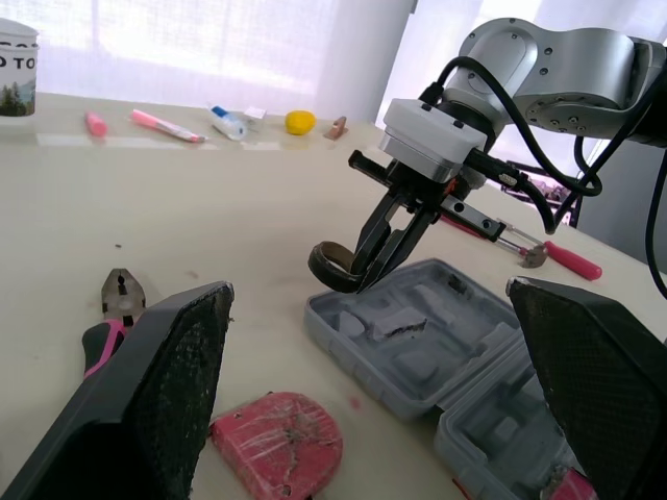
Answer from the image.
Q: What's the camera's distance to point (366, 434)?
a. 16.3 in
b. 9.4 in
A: b
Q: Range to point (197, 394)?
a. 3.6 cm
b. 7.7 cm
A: b
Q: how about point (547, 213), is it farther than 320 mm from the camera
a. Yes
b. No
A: b
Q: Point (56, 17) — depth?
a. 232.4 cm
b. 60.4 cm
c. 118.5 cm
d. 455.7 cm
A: b
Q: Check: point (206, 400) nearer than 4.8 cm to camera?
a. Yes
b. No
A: b
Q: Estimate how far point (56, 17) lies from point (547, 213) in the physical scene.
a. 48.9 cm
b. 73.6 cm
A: b
